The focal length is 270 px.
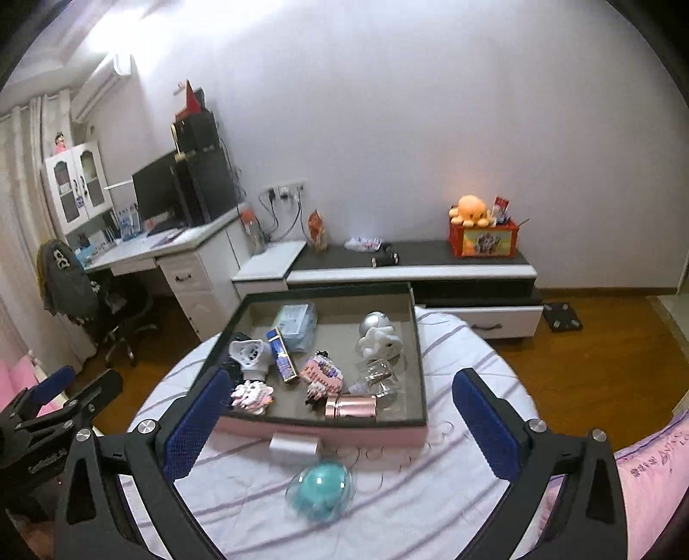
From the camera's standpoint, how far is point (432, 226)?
52.03 inches

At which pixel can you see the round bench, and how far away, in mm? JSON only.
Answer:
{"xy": [452, 508], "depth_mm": 172}

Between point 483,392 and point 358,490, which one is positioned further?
point 358,490

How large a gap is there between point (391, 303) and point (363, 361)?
111mm

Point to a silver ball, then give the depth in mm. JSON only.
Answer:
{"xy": [376, 323], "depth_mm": 347}

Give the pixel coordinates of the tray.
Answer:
(413, 346)

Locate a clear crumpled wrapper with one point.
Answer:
(379,379)

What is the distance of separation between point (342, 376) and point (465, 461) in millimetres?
178

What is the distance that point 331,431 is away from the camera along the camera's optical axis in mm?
235

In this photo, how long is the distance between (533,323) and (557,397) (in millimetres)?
387

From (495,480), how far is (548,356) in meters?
1.229

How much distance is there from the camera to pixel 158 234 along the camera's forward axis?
135.9 cm

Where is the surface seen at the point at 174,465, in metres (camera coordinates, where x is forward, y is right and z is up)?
(0.056, -0.050, -0.051)

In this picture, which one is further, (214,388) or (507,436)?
(214,388)

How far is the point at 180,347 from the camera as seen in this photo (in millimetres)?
1551

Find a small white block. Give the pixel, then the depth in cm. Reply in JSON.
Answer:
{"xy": [295, 446], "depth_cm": 23.2}

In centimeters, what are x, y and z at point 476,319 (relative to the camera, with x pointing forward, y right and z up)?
(108.7, 62.2, -10.8)

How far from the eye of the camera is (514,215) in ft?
3.833

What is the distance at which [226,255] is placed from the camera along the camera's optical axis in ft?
4.081

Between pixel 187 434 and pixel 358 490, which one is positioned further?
pixel 358 490

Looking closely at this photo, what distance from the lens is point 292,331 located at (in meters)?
0.382

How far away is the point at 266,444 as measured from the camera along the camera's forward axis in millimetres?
268

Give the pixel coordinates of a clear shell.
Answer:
[321,483]
